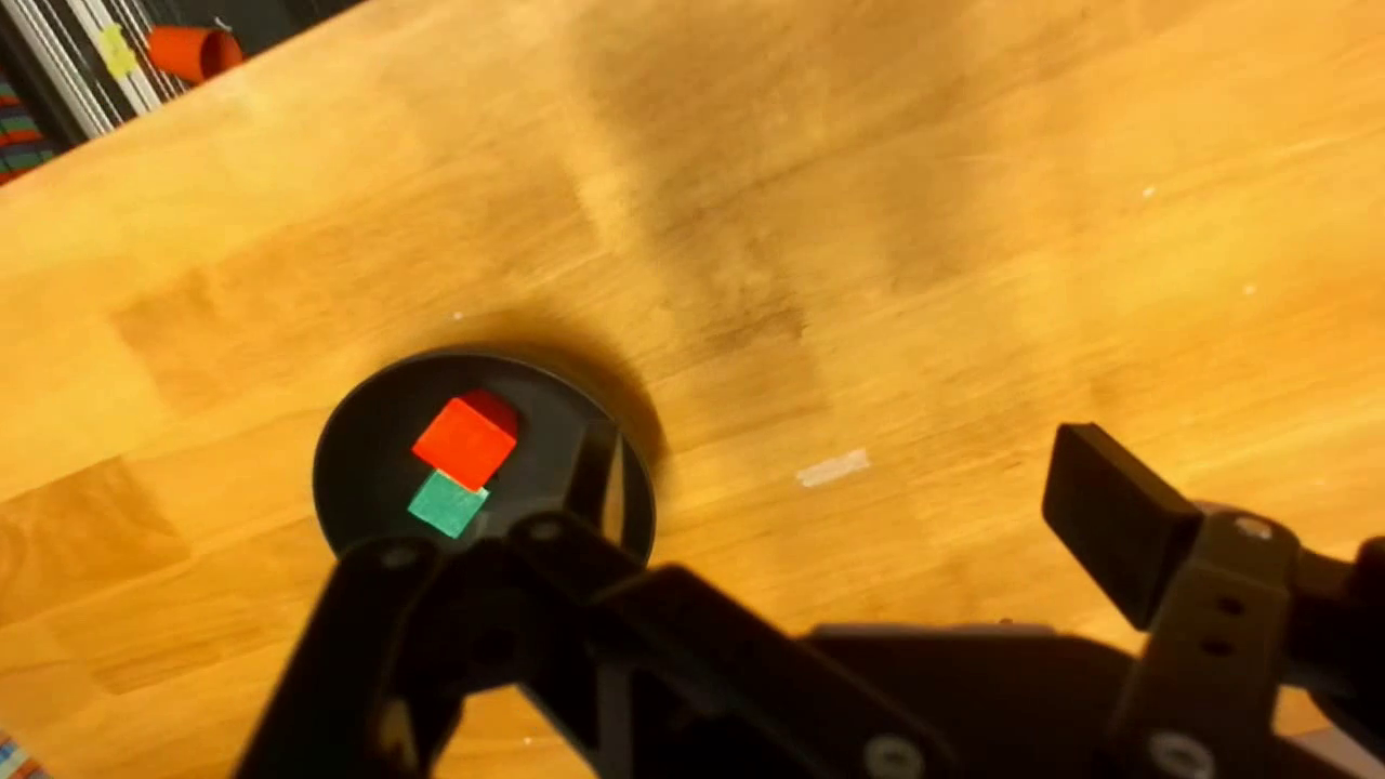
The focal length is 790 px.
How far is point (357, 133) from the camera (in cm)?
40.0
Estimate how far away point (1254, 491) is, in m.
0.445
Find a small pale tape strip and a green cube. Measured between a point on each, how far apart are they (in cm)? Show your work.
Small pale tape strip: at (832, 467), depth ~ 45.7 cm
Green cube: at (446, 505), depth ~ 45.4 cm
Difference in the image plane ~ 22.2 cm
Depth difference = 45.7 - 45.4 = 0.3 cm
Total distance = sqrt(difference in the image plane**2 + depth difference**2) = sqrt(22.2**2 + 0.3**2) = 22.2 cm
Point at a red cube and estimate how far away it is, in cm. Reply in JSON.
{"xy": [465, 443], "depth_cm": 43.5}
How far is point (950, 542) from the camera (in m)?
0.471
